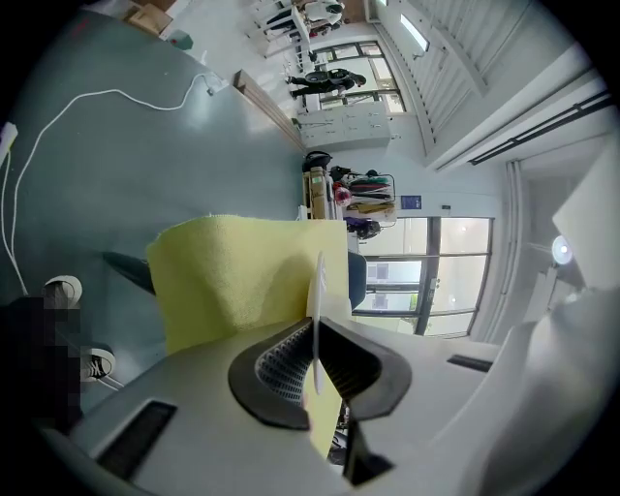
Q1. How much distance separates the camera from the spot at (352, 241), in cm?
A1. 290.9 cm.

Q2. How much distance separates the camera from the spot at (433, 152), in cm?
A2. 198.9 cm.

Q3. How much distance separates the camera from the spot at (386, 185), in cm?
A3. 241.7 cm.

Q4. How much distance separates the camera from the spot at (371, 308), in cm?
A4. 362.5 cm.

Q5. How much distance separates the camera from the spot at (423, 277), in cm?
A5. 303.9 cm.

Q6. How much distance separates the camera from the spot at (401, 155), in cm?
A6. 252.8 cm.

